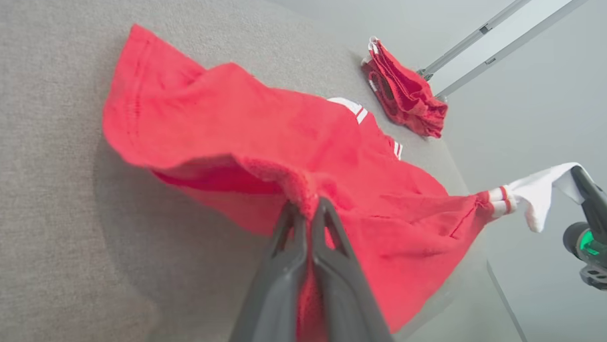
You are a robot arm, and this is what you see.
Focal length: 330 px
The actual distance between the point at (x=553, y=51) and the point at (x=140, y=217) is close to 1.34 metres.
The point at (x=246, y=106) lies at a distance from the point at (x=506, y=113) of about 1.18 metres.
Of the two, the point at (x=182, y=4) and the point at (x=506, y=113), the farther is the point at (x=506, y=113).
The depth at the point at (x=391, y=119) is 0.54 metres.
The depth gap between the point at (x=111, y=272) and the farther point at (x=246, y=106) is 0.08 metres.
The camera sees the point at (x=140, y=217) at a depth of 0.22 metres.
